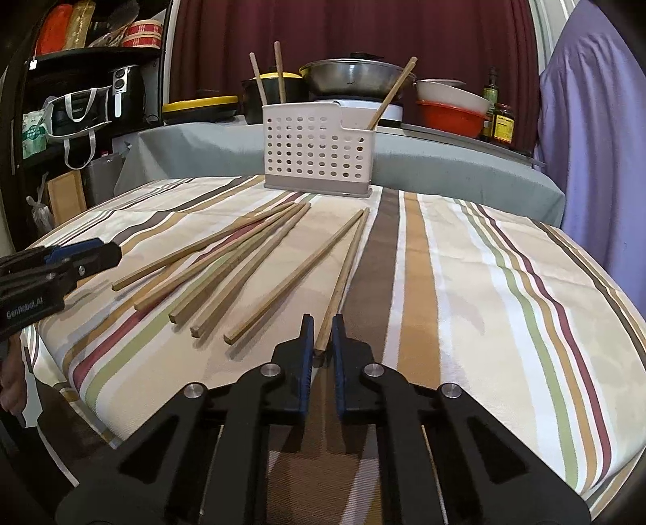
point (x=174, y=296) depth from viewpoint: 15.5 centimetres
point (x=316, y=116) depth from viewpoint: 32.9 centimetres
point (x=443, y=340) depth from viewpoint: 13.0 centimetres
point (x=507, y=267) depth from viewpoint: 20.4 centimetres
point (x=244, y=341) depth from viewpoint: 12.8 centimetres
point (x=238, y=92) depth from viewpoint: 95.4 centimetres
